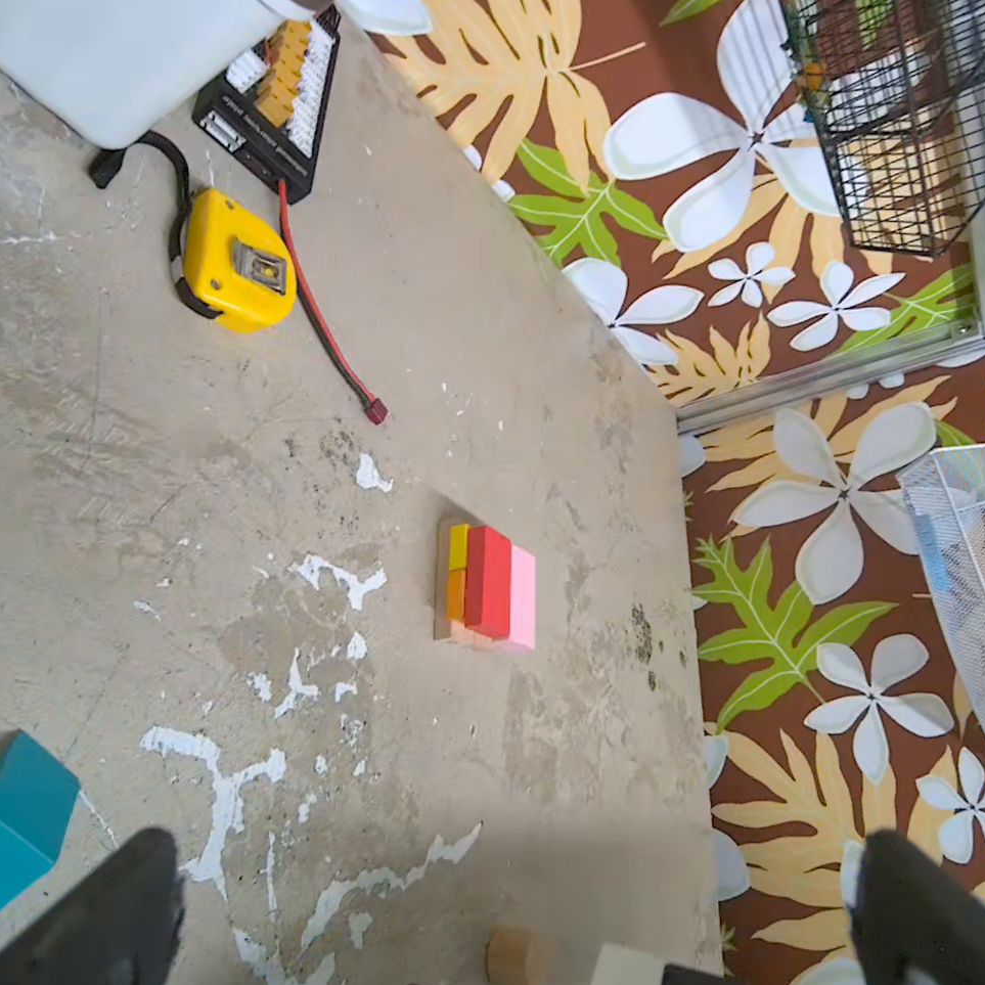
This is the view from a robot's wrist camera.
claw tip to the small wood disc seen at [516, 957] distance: 38cm
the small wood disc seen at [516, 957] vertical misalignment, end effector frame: down: 33cm
